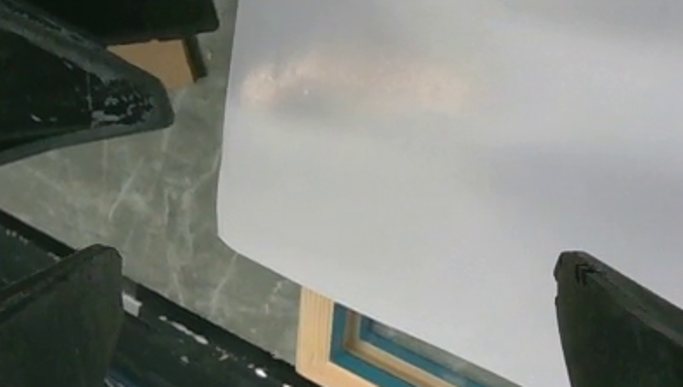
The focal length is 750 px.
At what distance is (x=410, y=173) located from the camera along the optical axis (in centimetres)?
26.4

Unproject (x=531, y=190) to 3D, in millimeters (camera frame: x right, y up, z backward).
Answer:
(61, 1, -240)

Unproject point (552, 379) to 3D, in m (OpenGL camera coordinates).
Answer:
(0.074, -0.065, -0.261)

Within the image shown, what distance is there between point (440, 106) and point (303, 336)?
109 millimetres

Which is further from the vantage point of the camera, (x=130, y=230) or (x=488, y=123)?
(x=130, y=230)

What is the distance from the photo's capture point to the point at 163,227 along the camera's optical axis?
0.358 meters

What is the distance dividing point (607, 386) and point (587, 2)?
128 millimetres

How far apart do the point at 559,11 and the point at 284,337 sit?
192mm

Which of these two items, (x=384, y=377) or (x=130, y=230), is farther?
(x=130, y=230)

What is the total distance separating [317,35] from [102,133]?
108mm

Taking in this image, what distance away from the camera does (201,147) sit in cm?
32.3

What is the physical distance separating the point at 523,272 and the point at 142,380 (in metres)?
0.249

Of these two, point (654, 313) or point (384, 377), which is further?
point (384, 377)

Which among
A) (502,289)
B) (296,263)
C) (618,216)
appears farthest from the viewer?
(296,263)

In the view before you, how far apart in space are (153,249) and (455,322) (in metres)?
0.164

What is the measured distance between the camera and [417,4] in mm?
238

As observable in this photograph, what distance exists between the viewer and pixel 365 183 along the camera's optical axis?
278 millimetres

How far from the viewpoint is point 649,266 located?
226 millimetres

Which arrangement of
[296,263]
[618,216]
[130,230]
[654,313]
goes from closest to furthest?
1. [654,313]
2. [618,216]
3. [296,263]
4. [130,230]

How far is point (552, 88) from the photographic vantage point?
22.3 centimetres

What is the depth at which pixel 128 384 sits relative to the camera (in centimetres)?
42.5

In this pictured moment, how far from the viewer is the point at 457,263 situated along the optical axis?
267 mm

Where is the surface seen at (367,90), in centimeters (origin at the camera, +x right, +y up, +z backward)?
(0.9, 3.6, -26.2)
